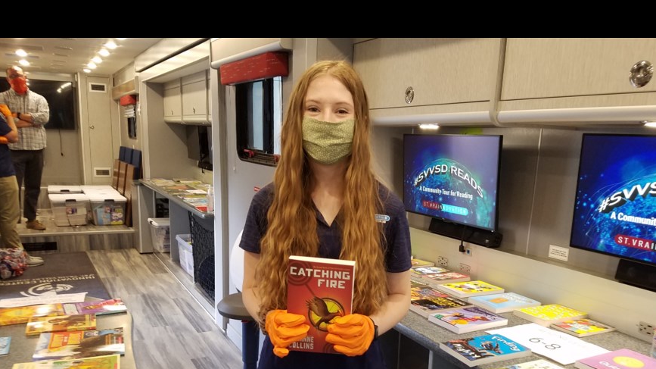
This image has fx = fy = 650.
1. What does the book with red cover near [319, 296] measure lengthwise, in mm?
176mm
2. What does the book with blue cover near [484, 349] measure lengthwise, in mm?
219mm
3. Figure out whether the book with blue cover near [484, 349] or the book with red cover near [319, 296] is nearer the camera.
the book with red cover
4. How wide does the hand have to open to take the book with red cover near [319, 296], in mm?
120mm
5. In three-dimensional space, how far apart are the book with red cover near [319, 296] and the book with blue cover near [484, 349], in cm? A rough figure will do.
55cm
